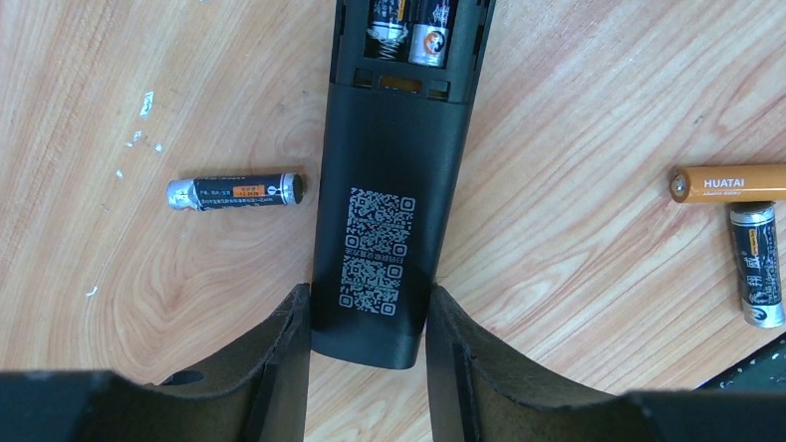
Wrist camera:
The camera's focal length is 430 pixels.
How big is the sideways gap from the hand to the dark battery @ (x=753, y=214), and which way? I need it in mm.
Roughly 110 mm right.
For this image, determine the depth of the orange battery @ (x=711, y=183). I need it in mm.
It's 119 mm away.
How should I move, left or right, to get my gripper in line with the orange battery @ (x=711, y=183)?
Easy: right.
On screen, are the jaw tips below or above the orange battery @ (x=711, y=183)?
In the picture, the jaw tips are below the orange battery @ (x=711, y=183).
